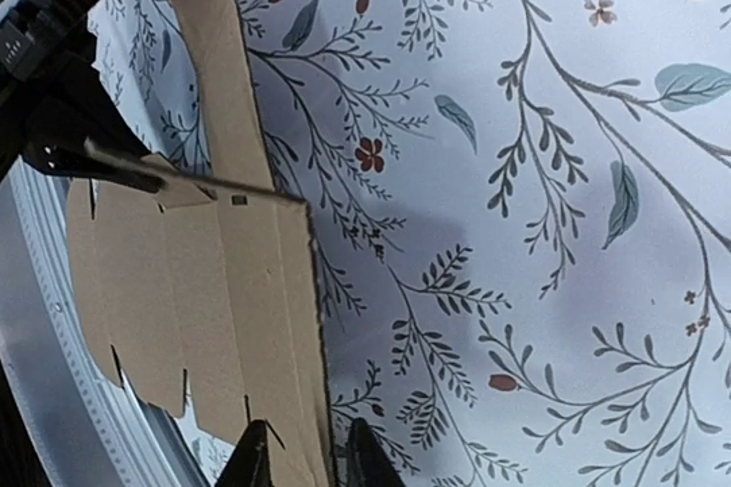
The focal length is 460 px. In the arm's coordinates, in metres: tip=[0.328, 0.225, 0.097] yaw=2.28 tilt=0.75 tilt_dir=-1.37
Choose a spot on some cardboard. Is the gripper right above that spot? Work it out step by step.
Cardboard: at (193, 274)
Spot straight below the gripper: (456, 321)
Offset right in the picture ≈ -0.147 m
Offset up in the picture ≈ -0.002 m
Picture right, in the arm's axes = (cos(yaw), sin(yaw)) = (cos(2.28), sin(2.28)) = (-0.651, 0.759)
Picture up, in the arm's axes = (-sin(yaw), cos(yaw)) = (-0.759, -0.651)
Move = offset right × picture right + offset up × picture up = -0.147 × (-0.651, 0.759) + (-0.002) × (-0.759, -0.651) = (0.097, -0.110) m
Goal = tip + move = (0.328, 0.225) + (0.097, -0.110) = (0.425, 0.115) m
Length of the move = √(0.097² + (-0.110)²) = 0.147 m
Lined up (within 0.02 m)? 0.147 ≥ 0.02, so no
